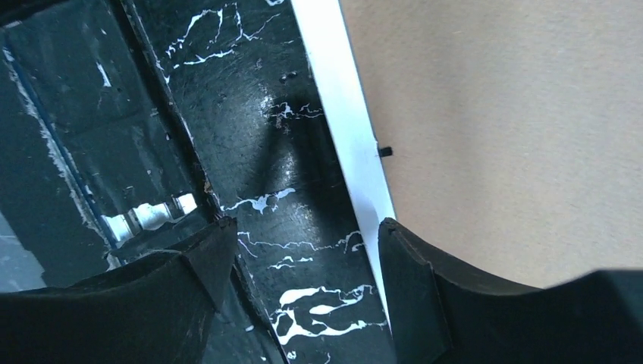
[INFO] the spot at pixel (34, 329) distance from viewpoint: 4.7 centimetres.
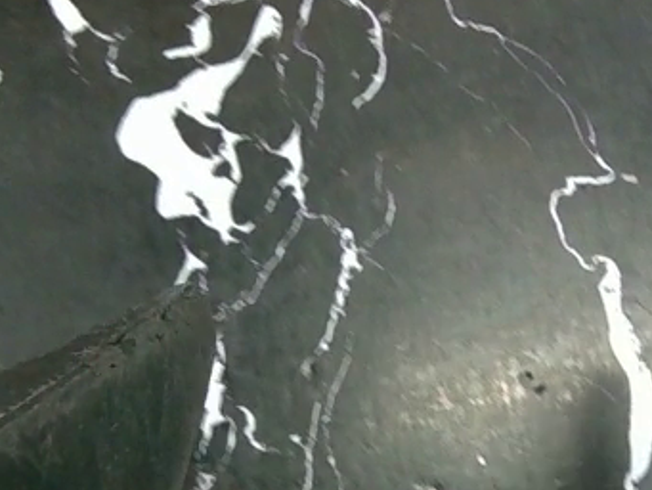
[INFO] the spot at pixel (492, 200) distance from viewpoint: 18.5 centimetres.
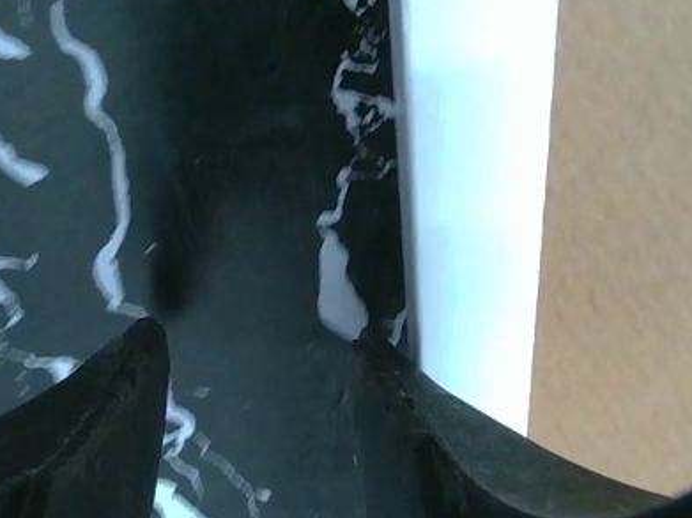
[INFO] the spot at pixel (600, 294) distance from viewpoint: 14.6 centimetres.
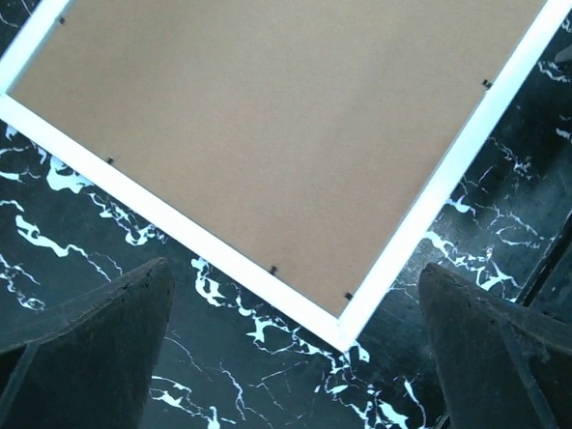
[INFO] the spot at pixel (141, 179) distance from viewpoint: 32.2 centimetres.
